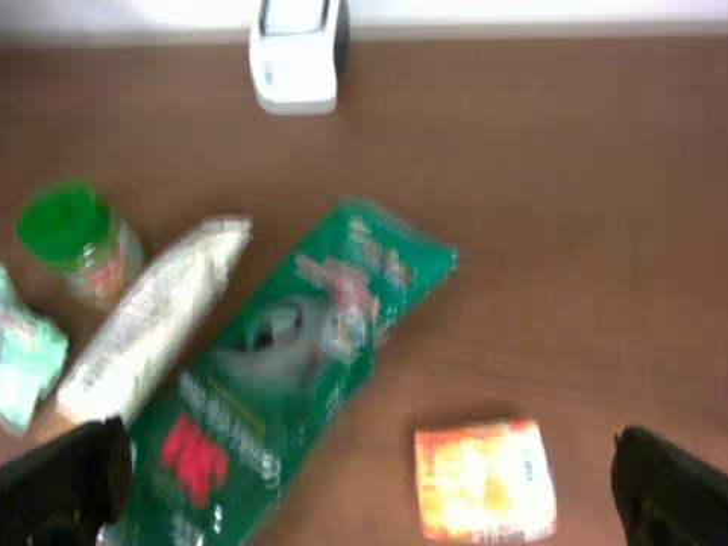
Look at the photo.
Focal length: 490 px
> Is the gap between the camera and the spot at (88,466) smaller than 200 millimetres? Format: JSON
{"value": true}
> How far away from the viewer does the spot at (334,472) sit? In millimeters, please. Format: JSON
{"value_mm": 321}
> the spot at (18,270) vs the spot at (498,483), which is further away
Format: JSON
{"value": "spot at (18,270)"}
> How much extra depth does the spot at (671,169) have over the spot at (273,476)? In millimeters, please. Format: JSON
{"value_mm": 104}
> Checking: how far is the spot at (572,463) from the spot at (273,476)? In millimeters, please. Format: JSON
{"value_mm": 185}
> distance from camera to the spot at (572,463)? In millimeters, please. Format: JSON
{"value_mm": 303}
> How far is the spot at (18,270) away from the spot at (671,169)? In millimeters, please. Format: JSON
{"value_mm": 596}
